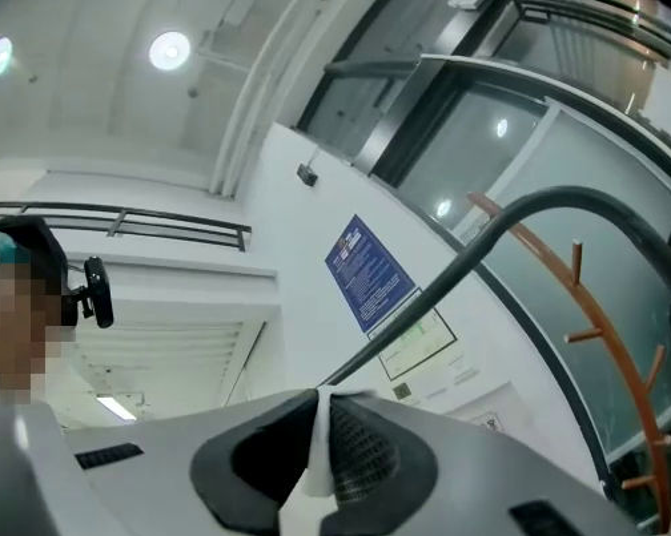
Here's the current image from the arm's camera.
Between pixel (187, 329) and the rail at pixel (489, 246), the nearer to the camera turns out to be the rail at pixel (489, 246).
Of the two, pixel (167, 186) and pixel (425, 241), the one nearest the camera is pixel (425, 241).
Measured from the camera, pixel (207, 189) is 2.8 m away.
From where the picture was taken, pixel (205, 236) is about 2.0 m away.
Depth comparison of pixel (442, 230) and pixel (193, 123): the farther is pixel (193, 123).
Taking depth into account, the rail at pixel (489, 246) and pixel (425, 241) are 0.5 m apart.
